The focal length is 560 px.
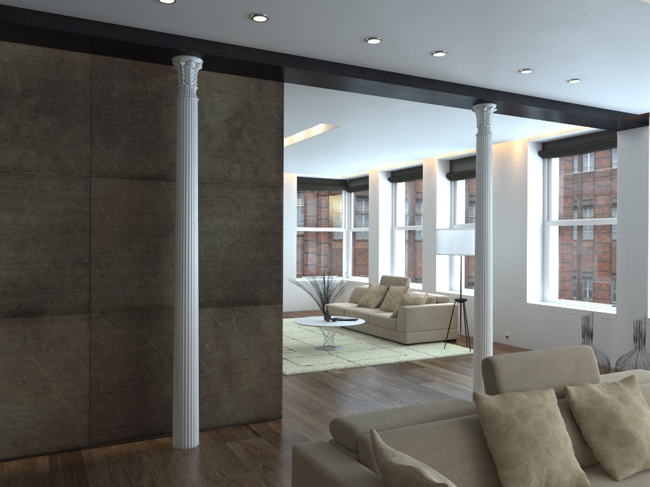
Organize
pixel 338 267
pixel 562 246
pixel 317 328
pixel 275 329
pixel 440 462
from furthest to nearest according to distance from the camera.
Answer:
pixel 338 267
pixel 317 328
pixel 562 246
pixel 275 329
pixel 440 462

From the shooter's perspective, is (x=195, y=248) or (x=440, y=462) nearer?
(x=440, y=462)

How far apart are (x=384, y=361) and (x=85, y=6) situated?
520 cm

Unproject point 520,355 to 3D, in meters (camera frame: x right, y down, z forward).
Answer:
(1.03, 0.59, 2.97)

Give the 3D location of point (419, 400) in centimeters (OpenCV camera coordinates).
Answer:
(92, 152, 545)

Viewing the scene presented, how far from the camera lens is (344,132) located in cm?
749

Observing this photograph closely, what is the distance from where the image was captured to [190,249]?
164 inches

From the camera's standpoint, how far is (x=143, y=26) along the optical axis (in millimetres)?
3834

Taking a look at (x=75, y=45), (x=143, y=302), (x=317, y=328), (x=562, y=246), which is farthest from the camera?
(x=317, y=328)

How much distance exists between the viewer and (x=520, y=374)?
2915 mm

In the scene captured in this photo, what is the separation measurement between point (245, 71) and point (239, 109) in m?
0.32

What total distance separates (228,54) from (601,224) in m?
5.53

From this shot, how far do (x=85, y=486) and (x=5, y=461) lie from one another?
32.4 inches

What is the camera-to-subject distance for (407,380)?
625 centimetres

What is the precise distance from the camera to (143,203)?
4.31m

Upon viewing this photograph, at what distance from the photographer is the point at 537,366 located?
2.98 meters

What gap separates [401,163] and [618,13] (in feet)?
22.4

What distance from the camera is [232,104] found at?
15.2ft

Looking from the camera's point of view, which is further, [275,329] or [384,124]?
[384,124]

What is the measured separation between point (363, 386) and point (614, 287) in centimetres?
366

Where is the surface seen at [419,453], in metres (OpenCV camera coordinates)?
(0.42, 0.92, 2.47)

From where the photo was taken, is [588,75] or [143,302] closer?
[143,302]

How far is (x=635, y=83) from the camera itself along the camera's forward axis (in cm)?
514
